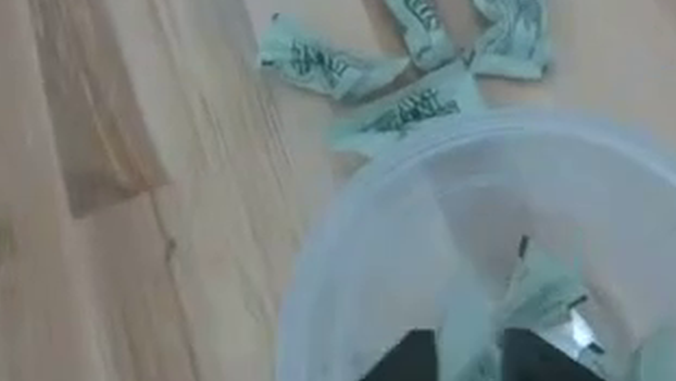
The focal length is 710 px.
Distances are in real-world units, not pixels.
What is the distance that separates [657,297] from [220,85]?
177 millimetres

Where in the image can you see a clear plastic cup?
(661, 231)

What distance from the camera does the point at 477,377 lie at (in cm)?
20.8

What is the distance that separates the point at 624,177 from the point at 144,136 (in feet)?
0.610

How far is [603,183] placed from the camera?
162 millimetres

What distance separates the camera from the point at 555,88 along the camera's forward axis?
0.805 feet

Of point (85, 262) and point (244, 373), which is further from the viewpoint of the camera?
point (85, 262)

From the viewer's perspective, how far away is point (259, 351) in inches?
9.47

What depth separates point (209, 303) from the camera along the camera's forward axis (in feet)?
0.822

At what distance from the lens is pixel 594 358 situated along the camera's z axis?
0.632ft

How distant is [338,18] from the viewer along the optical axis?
0.275 m

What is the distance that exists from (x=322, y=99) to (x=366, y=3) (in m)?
0.042

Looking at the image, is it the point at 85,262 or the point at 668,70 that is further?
the point at 85,262

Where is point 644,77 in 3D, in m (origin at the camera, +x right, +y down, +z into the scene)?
(0.107, -0.040, 0.240)

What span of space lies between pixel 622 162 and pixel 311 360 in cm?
8.2

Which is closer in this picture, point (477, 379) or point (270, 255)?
point (477, 379)

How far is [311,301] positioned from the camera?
0.519 ft

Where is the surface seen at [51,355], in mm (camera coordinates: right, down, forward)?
(-102, 59, 258)
